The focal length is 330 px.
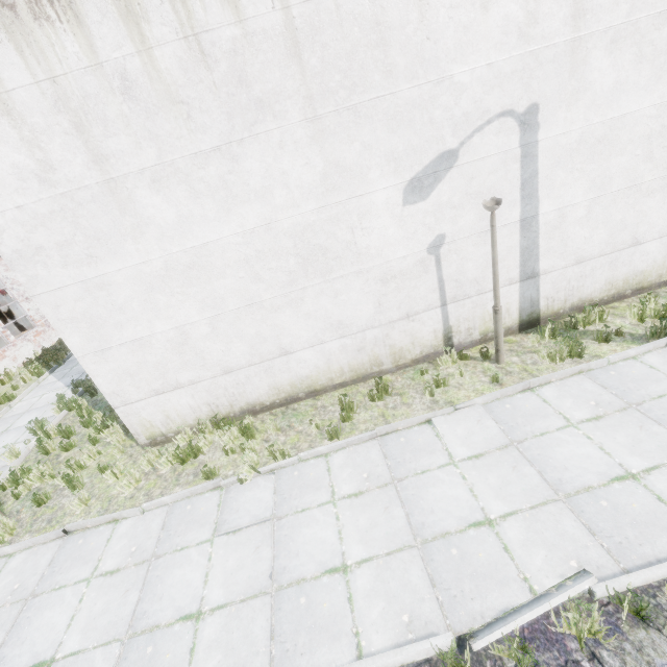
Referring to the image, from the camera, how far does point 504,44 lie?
213 inches

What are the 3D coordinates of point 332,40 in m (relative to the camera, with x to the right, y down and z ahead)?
(-0.01, -4.45, 5.06)

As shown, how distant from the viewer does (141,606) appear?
4.66 m

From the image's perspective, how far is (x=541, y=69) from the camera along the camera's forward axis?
18.4 ft

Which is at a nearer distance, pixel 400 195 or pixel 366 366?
pixel 400 195

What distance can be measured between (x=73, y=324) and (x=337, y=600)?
643 cm

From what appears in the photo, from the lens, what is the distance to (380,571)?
4234mm

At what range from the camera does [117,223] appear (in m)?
5.69

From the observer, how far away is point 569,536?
4.02 metres

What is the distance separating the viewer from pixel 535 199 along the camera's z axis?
6555 mm

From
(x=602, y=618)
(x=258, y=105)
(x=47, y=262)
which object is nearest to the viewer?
(x=602, y=618)

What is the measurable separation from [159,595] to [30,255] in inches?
229

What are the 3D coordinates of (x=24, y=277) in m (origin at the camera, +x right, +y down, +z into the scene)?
(-5.41, -0.98, 5.84)

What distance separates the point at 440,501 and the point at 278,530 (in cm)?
246

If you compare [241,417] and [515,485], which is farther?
[241,417]

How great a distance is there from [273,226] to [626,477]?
6515 mm

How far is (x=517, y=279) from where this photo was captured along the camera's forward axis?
7.25 metres

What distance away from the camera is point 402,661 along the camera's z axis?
340 centimetres

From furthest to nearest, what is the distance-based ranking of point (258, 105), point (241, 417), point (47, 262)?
point (241, 417) > point (47, 262) > point (258, 105)

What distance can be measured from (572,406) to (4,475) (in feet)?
41.2

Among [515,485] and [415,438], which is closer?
[515,485]

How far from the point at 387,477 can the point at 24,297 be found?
21.2m

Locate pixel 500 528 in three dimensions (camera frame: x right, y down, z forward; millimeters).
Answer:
(2153, 2515, 4293)
